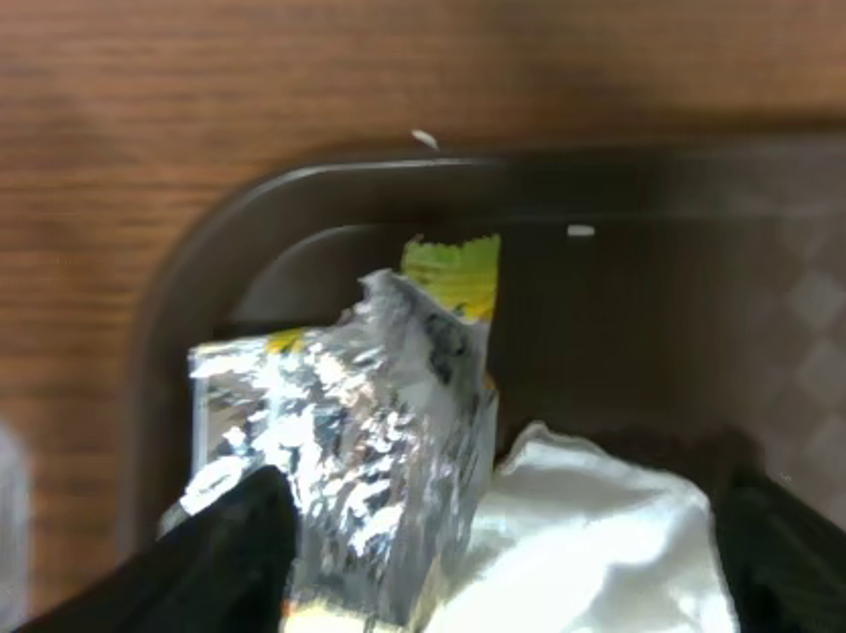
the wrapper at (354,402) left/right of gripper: left
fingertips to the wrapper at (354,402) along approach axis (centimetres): 4.0
